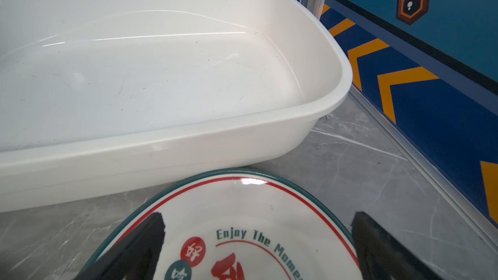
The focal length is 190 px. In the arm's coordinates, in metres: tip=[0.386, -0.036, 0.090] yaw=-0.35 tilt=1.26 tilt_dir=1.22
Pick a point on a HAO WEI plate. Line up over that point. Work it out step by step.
HAO WEI plate: at (251, 233)
Spot straight below the gripper: (252, 258)
Error right in the picture: about -0.001 m
Error up in the picture: about 0.015 m
Picture right, in the arm's axes = (cos(yaw), sin(yaw)) = (cos(-0.35), sin(-0.35)) = (0.939, -0.343)
Picture up, in the arm's axes = (-sin(yaw), cos(yaw)) = (0.343, 0.939)
Move = error right * picture right + error up * picture up = -0.001 * (0.939, -0.343) + 0.015 * (0.343, 0.939) = (0.004, 0.014) m
Goal = tip + move = (0.386, -0.036) + (0.004, 0.014) = (0.390, -0.022) m
Length of the move = sqrt(0.004^2 + 0.014^2) = 0.015 m
Lined up before the move (within 0.02 m)? 0.015 < 0.02, so yes
